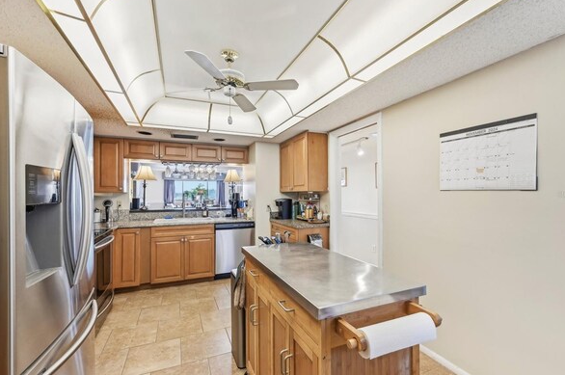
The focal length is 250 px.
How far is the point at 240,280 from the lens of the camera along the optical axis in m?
1.86

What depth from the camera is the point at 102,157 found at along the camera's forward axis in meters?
3.65

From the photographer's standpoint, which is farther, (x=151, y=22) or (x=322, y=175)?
(x=322, y=175)

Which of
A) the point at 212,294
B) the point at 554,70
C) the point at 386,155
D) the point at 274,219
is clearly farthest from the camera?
the point at 274,219

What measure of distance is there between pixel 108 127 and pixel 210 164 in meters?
1.62

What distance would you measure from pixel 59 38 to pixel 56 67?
1.45 feet

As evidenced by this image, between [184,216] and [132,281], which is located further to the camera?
[184,216]

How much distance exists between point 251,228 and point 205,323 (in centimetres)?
176

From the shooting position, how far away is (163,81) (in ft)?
8.50

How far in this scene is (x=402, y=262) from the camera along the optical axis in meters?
2.41

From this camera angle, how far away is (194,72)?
2.40 meters

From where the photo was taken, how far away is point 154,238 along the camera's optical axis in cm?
362

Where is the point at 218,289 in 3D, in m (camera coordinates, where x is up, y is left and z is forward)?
(-1.51, 0.94, 3.58)

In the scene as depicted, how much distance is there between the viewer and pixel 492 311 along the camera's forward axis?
170 cm

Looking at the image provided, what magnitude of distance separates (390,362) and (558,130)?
5.36ft

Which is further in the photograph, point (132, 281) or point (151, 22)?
point (132, 281)

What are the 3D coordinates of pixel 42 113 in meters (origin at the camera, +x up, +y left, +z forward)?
(0.30, 0.98, 1.02)

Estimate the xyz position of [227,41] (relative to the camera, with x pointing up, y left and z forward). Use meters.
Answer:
(1.12, 0.43, 1.93)

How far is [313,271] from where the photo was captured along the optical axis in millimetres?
1375

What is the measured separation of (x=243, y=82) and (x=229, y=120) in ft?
1.52

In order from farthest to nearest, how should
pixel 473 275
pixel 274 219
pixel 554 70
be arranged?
pixel 274 219 > pixel 473 275 > pixel 554 70

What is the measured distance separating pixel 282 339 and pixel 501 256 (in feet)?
5.23

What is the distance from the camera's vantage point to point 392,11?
1.59 metres
